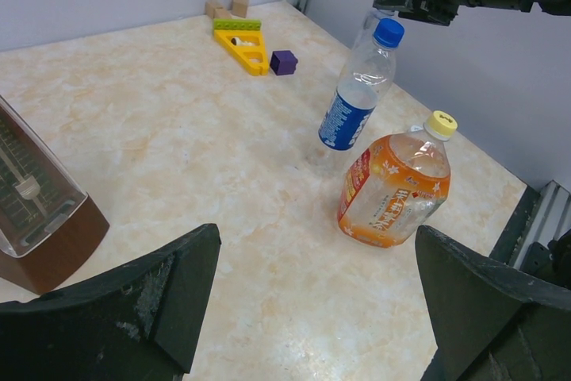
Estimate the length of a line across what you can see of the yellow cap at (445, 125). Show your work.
Real size ≈ 2.8 cm
Opposite edges: (431, 116), (454, 131)
Size in pixels = √((454 − 431)² + (131 − 116)²) = 27 px
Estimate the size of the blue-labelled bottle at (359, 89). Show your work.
Real size ≈ 17.5 cm
Opposite edges: (330, 147), (396, 21)
Size in pixels = √((396 − 330)² + (147 − 21)²) = 142 px
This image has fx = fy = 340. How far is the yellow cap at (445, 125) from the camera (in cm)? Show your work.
Distance from the camera = focal length × real size / size in pixels = 340 × 2.8 / 27 = 35.3 cm
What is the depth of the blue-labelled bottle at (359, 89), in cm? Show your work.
Distance from the camera = focal length × real size / size in pixels = 340 × 17.5 / 142 = 41.9 cm
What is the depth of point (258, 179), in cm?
48.7
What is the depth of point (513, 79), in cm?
67.2
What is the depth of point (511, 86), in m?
0.680
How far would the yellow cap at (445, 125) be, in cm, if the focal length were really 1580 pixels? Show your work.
Distance from the camera = focal length × real size / size in pixels = 1580 × 2.8 / 27 = 163.9 cm
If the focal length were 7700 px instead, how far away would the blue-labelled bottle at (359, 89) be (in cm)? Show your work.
Distance from the camera = focal length × real size / size in pixels = 7700 × 17.5 / 142 = 948.9 cm
